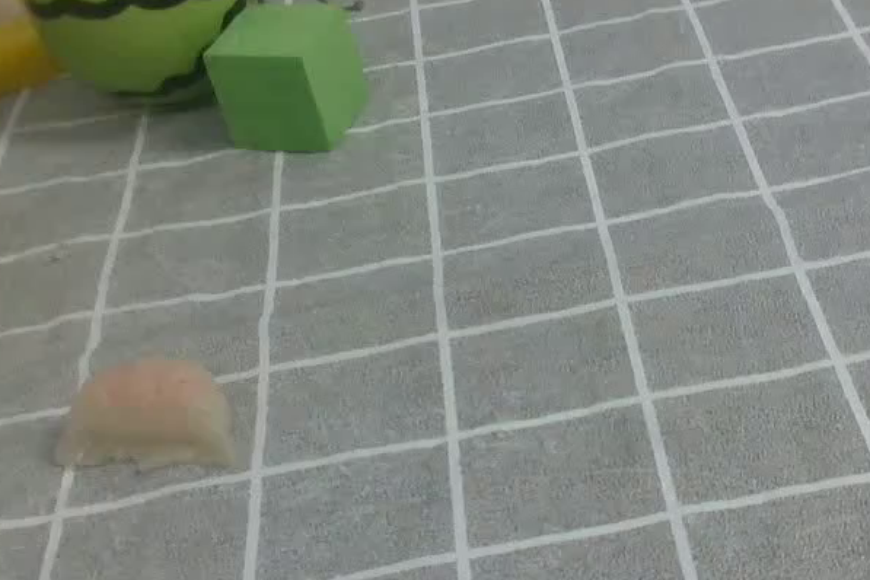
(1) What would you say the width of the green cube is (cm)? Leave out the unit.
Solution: 4.9
